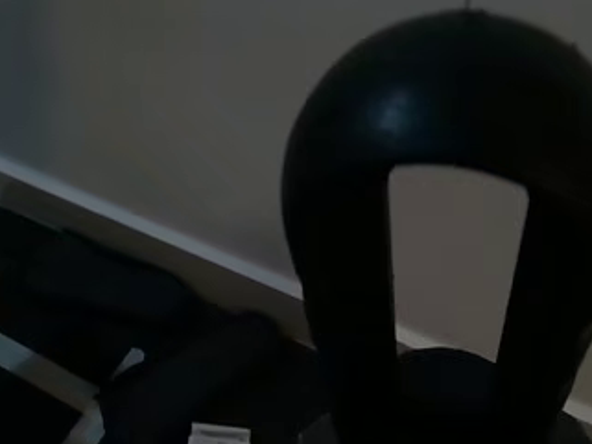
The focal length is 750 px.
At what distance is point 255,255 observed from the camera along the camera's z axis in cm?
75.4

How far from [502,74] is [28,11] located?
25.63 inches

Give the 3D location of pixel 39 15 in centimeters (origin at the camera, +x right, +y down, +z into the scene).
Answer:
(-20.5, -16.5, 63.7)

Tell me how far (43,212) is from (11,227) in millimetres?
50

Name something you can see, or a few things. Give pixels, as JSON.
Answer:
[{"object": "black looped handle", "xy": [461, 231]}]

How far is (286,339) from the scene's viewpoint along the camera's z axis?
2.621 feet

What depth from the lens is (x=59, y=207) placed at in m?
0.855

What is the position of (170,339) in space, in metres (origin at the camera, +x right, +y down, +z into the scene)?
(-0.134, 0.127, 0.800)

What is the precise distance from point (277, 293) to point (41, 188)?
298mm

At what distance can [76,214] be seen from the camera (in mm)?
849

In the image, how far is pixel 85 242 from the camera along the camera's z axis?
858 mm

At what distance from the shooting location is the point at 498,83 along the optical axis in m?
0.054

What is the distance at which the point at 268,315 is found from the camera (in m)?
0.791

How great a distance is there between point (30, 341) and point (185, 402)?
198 millimetres

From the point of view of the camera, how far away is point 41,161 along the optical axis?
837mm
